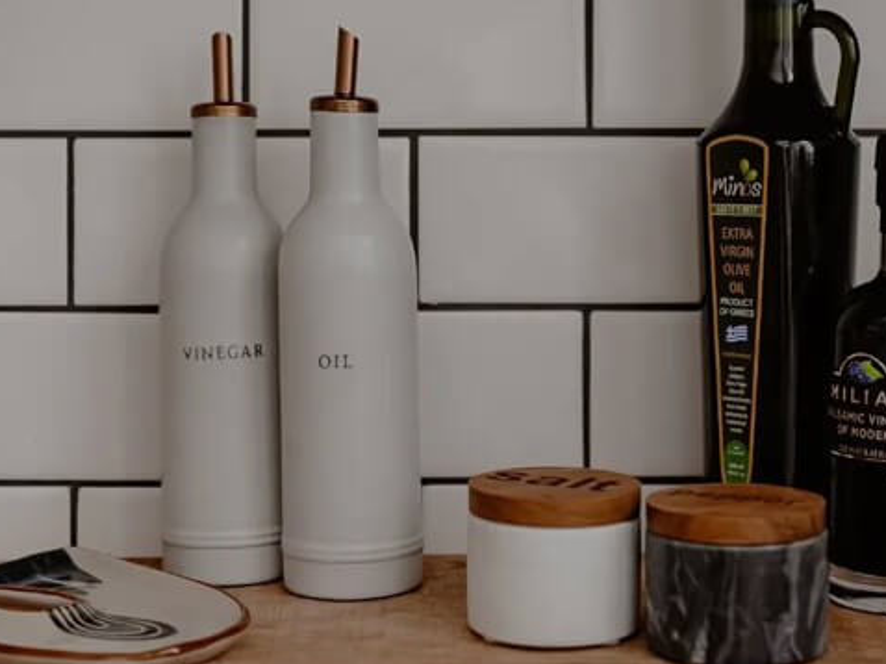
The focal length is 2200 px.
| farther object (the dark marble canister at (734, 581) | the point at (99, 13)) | point at (99, 13) |
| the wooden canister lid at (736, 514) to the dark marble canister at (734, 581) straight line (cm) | 2.7 |
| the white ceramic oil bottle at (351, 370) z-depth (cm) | 97.2 |
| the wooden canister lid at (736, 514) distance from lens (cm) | 87.9 |
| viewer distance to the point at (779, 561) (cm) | 88.0 |
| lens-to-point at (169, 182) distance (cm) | 109.4 |
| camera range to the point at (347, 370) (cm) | 97.1 |
